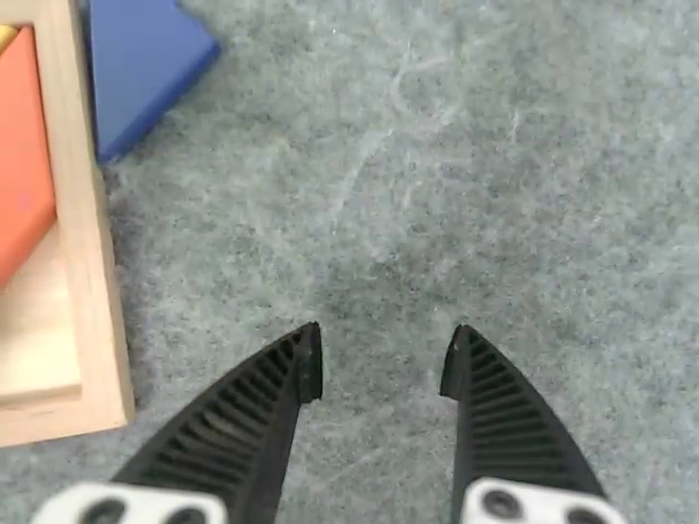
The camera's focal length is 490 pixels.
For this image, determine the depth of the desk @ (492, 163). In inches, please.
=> 6.2 inches
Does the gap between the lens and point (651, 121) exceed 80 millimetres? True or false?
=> true
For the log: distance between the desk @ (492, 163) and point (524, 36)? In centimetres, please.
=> 4.3 centimetres
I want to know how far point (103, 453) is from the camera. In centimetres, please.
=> 14.1 centimetres
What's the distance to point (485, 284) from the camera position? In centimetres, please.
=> 15.7 centimetres
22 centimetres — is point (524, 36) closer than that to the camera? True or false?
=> true
